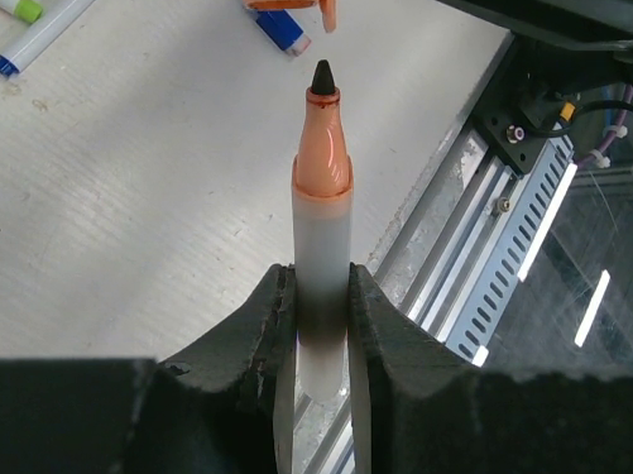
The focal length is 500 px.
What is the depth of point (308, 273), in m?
0.122
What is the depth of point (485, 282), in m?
0.365
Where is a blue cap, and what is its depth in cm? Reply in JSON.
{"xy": [4, 66], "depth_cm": 20.7}
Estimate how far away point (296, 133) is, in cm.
28.5
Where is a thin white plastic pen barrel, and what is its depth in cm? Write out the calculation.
Position in the image: (321, 167)
Opposite edges: (293, 231), (350, 231)
Apparent size = 350 - 293 = 57 px
True size: about 1.3 cm
Distance from the camera = focal length * true size / apparent size = 500 * 1.3 / 57 = 11.4 cm
